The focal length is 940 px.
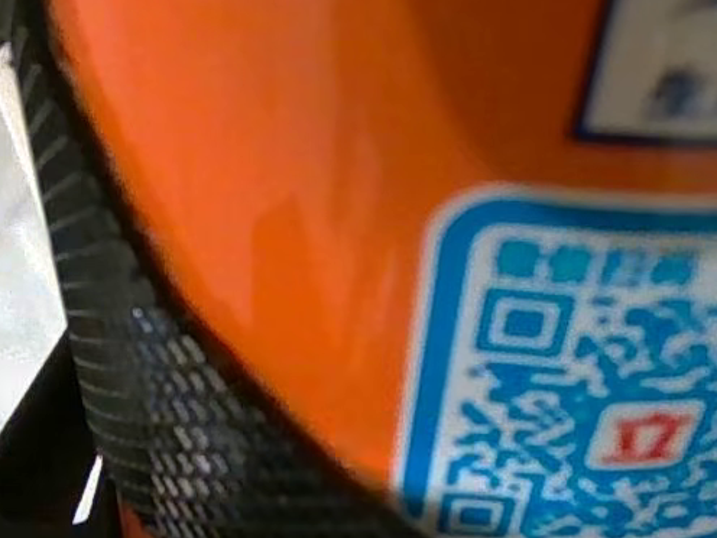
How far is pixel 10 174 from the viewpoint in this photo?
57.7 centimetres

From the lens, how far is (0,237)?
601mm

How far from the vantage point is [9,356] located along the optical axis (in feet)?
2.174

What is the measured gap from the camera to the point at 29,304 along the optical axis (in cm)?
64.7
